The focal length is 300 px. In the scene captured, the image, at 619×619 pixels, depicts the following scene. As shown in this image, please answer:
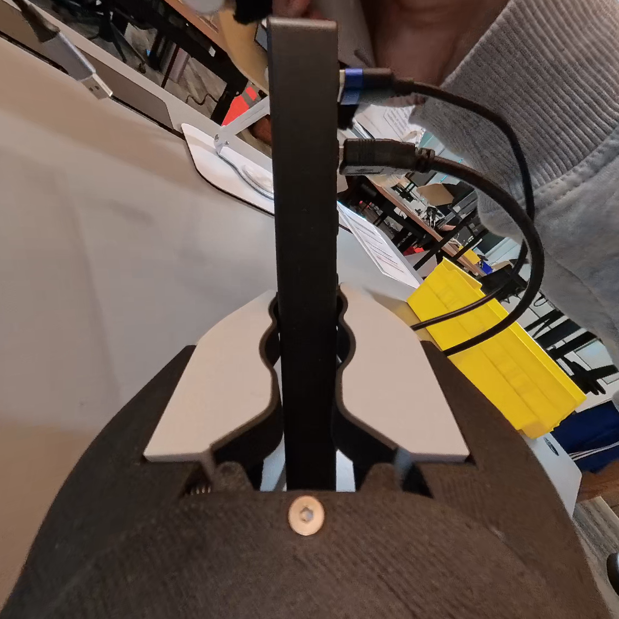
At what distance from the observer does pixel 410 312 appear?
545mm

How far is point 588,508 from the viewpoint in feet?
8.470

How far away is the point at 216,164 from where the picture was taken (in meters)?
0.412

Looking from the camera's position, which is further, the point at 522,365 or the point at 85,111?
the point at 522,365

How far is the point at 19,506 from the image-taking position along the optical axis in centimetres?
9.8

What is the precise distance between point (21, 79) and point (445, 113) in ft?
1.137

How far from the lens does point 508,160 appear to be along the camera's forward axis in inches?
6.65

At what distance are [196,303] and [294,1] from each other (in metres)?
0.179

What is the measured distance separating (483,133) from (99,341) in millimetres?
235

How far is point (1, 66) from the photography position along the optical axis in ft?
0.829

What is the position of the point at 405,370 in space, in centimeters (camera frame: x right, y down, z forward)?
(2.7, 1.7, 8.4)

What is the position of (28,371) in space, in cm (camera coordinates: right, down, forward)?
(-11.7, 2.6, 12.5)

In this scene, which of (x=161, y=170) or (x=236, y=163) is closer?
(x=161, y=170)

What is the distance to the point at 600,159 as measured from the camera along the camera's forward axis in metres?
0.148

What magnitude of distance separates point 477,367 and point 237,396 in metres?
0.479

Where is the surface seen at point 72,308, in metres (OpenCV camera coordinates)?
(-0.122, 0.000, 0.154)

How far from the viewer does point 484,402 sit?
7.4 cm

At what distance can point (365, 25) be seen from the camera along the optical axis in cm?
16.1

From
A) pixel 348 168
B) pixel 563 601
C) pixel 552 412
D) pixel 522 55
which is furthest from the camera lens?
pixel 552 412

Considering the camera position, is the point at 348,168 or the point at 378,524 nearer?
the point at 378,524

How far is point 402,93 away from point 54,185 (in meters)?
0.228

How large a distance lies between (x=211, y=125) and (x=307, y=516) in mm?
622

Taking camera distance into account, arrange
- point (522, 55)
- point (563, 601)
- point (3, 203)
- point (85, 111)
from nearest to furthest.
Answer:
point (563, 601)
point (522, 55)
point (3, 203)
point (85, 111)
